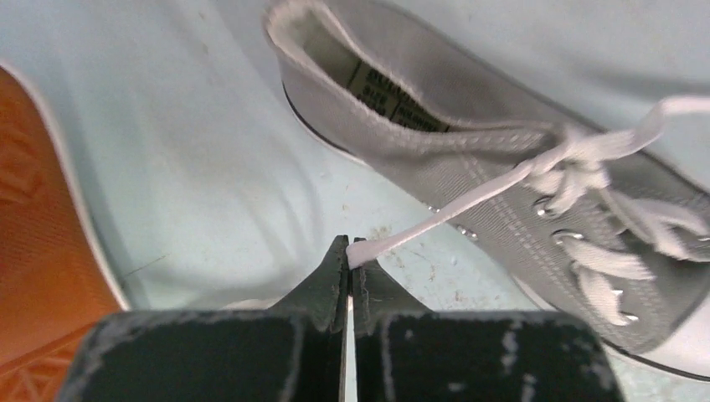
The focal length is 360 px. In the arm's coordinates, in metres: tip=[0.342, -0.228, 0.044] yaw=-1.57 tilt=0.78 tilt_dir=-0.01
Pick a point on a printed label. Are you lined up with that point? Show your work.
Printed label: pixel (394, 88)
Spot straight below the gripper: (351, 229)
Offset right in the picture ≈ 0.017 m
Offset up in the picture ≈ 0.062 m
Picture right, in the arm's axes = (cos(yaw), sin(yaw)) = (cos(-1.57), sin(-1.57)) = (0.001, -1.000)
Picture up, in the arm's axes = (-sin(yaw), cos(yaw)) = (1.000, 0.001)
Move = offset right × picture right + offset up × picture up = 0.017 × (0.001, -1.000) + 0.062 × (1.000, 0.001) = (0.062, -0.017) m
New position = tip + move = (0.342, -0.228) + (0.062, -0.017) = (0.404, -0.245) m
Distance to move = √(0.062² + (-0.017)²) = 0.064 m
Lined up (within 0.02 m)? 0.064 ≥ 0.02, so no
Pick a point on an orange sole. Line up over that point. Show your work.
Orange sole: pixel (43, 209)
Spot straight below the gripper: (351, 229)
Offset right in the picture ≈ -0.125 m
Offset up in the picture ≈ 0.014 m
Picture right, in the arm's axes = (cos(yaw), sin(yaw)) = (cos(-1.57), sin(-1.57)) = (0.001, -1.000)
Picture up, in the arm's axes = (-sin(yaw), cos(yaw)) = (1.000, 0.001)
Move = offset right × picture right + offset up × picture up = -0.125 × (0.001, -1.000) + 0.014 × (1.000, 0.001) = (0.014, 0.125) m
New position = tip + move = (0.342, -0.228) + (0.014, 0.125) = (0.356, -0.103) m
Distance to move = √(0.014² + 0.125²) = 0.126 m
Lined up already (within 0.02 m)? 0.126 ≥ 0.02, so no
